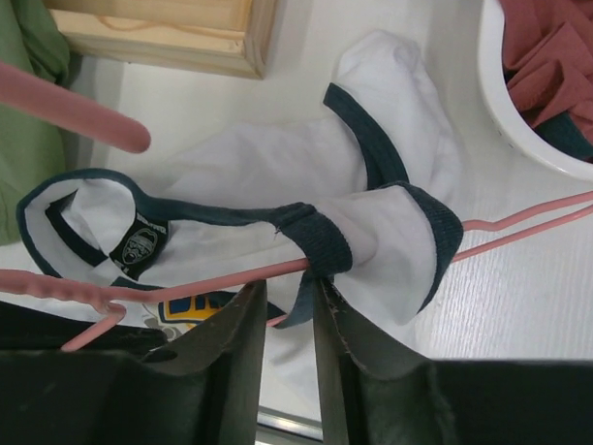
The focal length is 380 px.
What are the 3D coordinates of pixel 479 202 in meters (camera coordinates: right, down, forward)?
(0.138, -0.015, 0.285)

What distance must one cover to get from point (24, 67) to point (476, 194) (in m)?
0.36

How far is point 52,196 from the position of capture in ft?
0.88

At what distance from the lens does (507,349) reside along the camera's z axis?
280mm

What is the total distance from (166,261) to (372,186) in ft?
0.49

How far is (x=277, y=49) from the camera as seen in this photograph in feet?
1.05

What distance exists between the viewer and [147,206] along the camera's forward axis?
23.8cm

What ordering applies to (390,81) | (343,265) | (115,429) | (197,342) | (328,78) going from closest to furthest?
(115,429)
(197,342)
(343,265)
(390,81)
(328,78)

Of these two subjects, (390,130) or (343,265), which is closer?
(343,265)

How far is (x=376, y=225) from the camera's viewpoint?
15.5 centimetres

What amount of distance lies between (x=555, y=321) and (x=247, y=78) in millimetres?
307

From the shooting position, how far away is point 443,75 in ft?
0.96

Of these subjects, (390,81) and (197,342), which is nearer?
(197,342)

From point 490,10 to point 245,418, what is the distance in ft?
0.75

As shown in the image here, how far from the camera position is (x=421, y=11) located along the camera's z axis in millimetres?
296

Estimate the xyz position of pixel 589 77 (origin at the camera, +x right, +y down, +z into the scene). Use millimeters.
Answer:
(173, -86, 222)

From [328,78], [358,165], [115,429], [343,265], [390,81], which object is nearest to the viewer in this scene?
[115,429]

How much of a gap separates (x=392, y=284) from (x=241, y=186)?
133 millimetres

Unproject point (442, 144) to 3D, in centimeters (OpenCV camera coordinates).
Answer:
(10.5, -5.6, 27.2)

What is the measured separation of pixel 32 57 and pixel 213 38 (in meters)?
0.16

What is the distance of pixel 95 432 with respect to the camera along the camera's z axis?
0.03 metres

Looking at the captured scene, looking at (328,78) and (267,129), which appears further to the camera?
(328,78)

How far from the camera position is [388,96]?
10.10 inches
